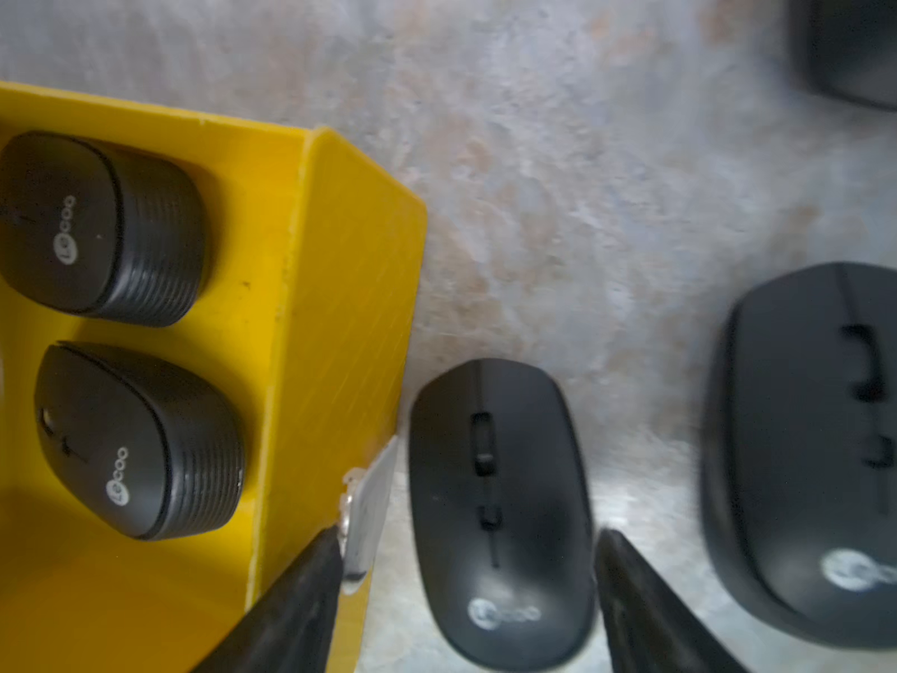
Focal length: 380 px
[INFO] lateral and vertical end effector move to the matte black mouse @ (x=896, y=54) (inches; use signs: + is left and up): [-3.9, 4.1]
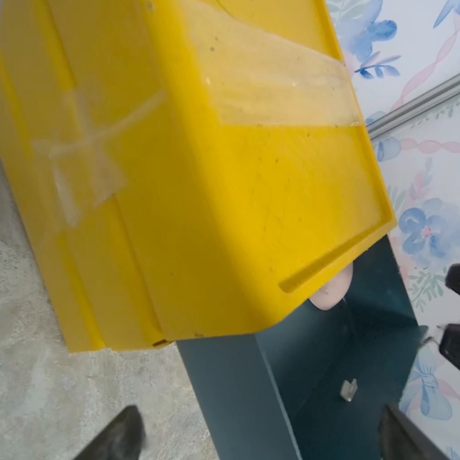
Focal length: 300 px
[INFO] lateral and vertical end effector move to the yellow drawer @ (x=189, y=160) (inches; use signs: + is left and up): [1.1, 2.5]
